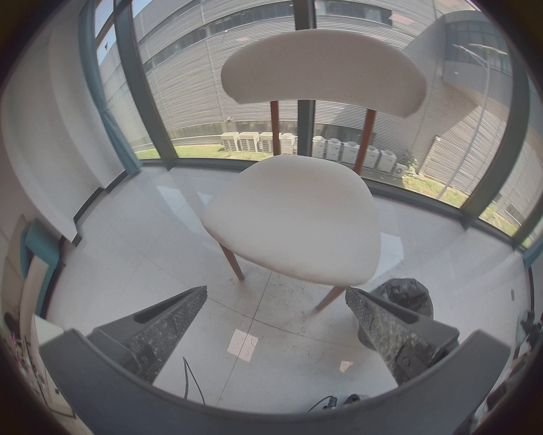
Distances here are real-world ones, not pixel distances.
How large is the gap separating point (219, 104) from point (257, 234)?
1072mm

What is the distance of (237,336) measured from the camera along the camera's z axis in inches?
19.67

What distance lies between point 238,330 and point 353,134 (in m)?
1.197

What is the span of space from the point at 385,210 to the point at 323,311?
2.445ft

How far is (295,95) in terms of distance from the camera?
0.303 meters

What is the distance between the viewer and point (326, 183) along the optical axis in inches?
14.03

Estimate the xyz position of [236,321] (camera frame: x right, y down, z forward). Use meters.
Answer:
(-0.148, 0.437, 0.537)

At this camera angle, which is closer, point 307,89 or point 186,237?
point 307,89

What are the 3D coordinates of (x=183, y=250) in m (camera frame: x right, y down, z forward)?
(-0.503, 0.184, 0.768)

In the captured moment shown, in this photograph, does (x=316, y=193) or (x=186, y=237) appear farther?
(x=186, y=237)

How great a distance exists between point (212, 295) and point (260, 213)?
538mm

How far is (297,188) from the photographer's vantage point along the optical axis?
35.0cm

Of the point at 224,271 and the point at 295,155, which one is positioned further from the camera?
the point at 224,271

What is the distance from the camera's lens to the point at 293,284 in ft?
2.035

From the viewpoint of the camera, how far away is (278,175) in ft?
1.271

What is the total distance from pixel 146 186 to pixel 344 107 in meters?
1.852

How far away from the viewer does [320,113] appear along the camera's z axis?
73.8 cm

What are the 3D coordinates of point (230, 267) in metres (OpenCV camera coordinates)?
(-0.202, 0.243, 0.692)

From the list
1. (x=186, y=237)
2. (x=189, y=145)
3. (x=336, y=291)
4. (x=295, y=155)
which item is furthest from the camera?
(x=189, y=145)

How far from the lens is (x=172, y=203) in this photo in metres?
1.028

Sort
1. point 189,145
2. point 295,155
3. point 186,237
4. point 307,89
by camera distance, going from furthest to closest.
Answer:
point 189,145 > point 186,237 > point 295,155 > point 307,89

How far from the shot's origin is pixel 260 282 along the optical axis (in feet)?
2.092

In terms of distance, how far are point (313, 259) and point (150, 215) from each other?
4.201 ft
